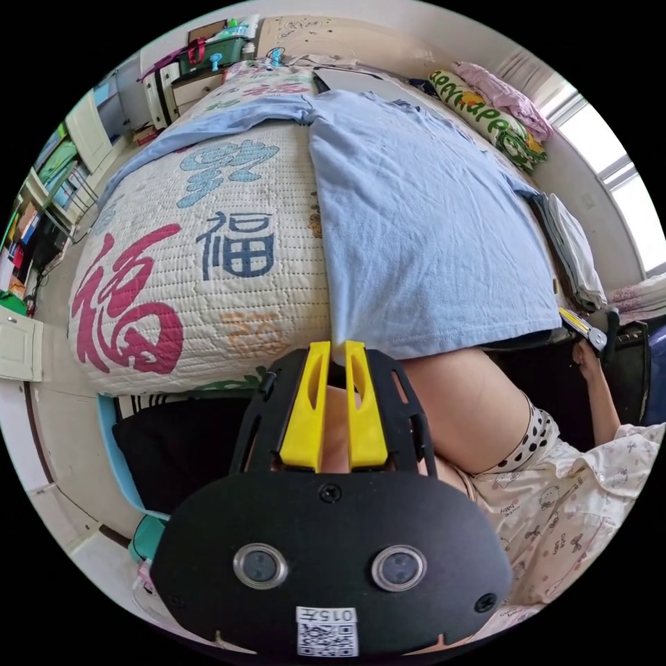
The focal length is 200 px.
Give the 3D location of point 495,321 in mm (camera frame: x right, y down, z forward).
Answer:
(277, -22, 265)

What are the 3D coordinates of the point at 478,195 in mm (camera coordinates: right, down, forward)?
(379, -364, 348)

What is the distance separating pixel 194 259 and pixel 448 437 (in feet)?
1.570

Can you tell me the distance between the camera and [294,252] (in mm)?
236

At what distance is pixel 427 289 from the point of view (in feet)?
0.815

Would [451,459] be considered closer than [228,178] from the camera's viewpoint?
No

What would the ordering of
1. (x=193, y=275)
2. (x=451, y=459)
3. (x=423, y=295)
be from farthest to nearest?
(x=451, y=459), (x=423, y=295), (x=193, y=275)

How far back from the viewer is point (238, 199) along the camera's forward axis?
0.248 m

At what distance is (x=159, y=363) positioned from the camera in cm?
21.5

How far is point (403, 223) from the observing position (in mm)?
257

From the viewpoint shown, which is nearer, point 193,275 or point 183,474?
point 193,275

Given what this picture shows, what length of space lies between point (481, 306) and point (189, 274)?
430mm

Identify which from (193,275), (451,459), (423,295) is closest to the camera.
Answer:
(193,275)

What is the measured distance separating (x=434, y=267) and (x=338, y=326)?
0.167 meters

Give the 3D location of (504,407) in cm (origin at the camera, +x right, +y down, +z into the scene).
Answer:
(31.4, 13.4, 25.7)

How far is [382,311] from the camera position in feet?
0.797

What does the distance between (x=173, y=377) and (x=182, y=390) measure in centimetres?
6.2

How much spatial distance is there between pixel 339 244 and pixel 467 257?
9.15 inches

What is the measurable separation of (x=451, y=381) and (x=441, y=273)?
0.523ft

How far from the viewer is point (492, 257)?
0.992 feet

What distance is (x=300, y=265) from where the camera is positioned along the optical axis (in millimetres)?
236

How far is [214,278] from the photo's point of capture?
21.2cm
